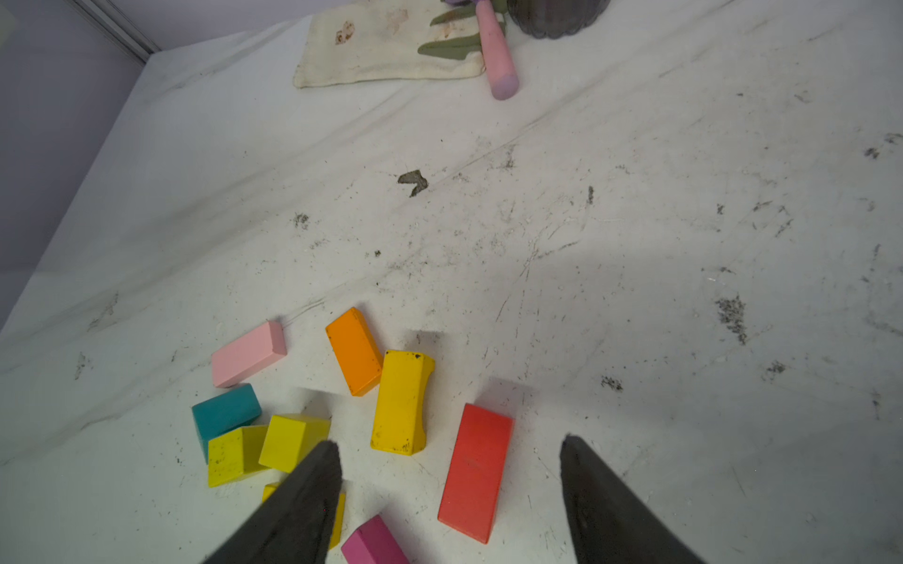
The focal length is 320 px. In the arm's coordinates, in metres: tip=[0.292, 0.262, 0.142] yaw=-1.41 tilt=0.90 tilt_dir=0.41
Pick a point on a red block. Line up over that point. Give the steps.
Red block: pixel (476, 473)
Where the gripper would land: (494, 433)
Gap right in the picture ~ -0.011 m
Gap up in the picture ~ -0.019 m
Picture right, in the arm's axes = (cos(yaw), sin(yaw)) = (cos(-1.41), sin(-1.41)) = (0.160, -0.987)
Picture up, in the arm's axes = (-sin(yaw), cos(yaw)) = (0.987, 0.160)
Move = gap right * picture right + gap up * picture up = -0.011 * (0.160, -0.987) + (-0.019) * (0.987, 0.160) = (-0.021, 0.008) m
Goal = tip + move = (0.292, 0.262) + (-0.021, 0.008) = (0.271, 0.270) m
Distance to move = sqrt((-0.021)**2 + 0.008**2) = 0.022 m
Lined up before moving (within 0.02 m)? 0.022 >= 0.02, so no
